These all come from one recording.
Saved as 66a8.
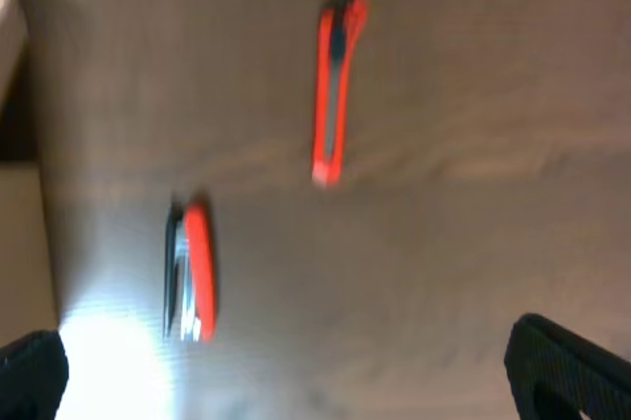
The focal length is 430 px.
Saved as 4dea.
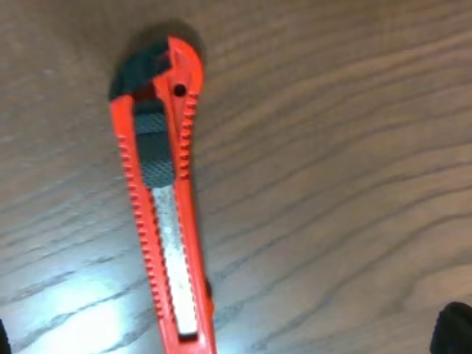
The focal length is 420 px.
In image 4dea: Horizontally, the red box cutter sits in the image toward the left.
